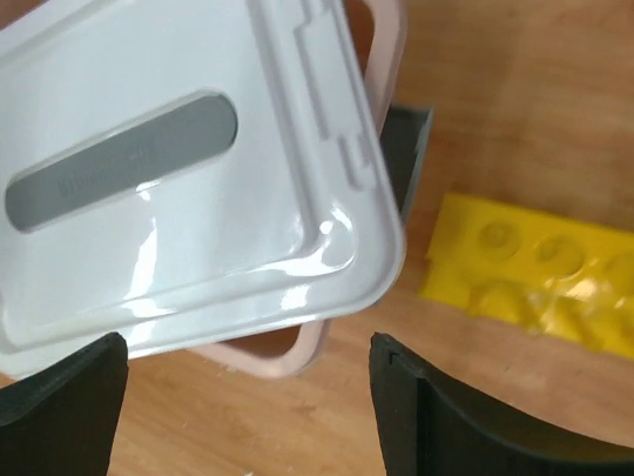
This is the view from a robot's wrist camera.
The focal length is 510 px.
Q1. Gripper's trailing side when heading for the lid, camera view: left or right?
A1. Right

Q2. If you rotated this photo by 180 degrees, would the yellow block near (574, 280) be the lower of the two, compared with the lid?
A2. No

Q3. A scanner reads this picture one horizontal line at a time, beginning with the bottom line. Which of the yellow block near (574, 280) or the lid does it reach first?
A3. The yellow block

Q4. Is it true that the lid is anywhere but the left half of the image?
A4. No

